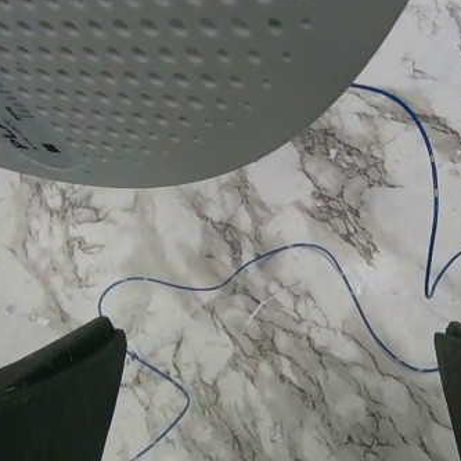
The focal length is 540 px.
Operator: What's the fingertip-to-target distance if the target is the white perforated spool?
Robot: ~3.5 in
